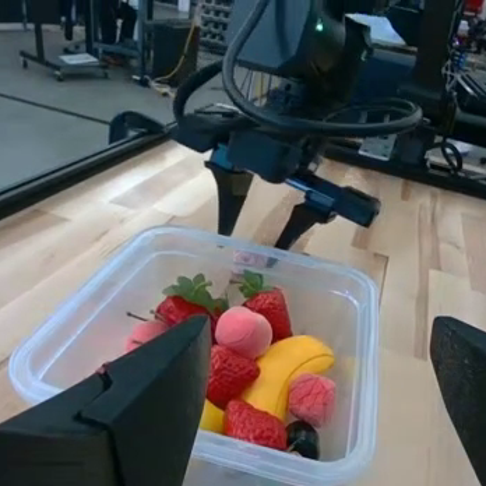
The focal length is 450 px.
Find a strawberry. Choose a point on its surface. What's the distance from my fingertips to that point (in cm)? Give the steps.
Where the fingertips would meet: pixel (323, 335), depth ≈ 11.0 cm
Strawberry: pixel (254, 426), depth ≈ 24.3 cm
Ahead = object depth - fingertip depth = 24.3 - 11.0 = 13.3 cm
Right of the fingertips ≈ -2.5 cm
Down from the fingertips ≈ 7.3 cm
Total distance = √(ahead² + right² + down²) = √(13.3² + (-2.5)² + 7.3²) = 15.4 cm
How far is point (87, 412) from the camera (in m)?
0.061
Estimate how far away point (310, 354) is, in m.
0.313
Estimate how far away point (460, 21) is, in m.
0.616
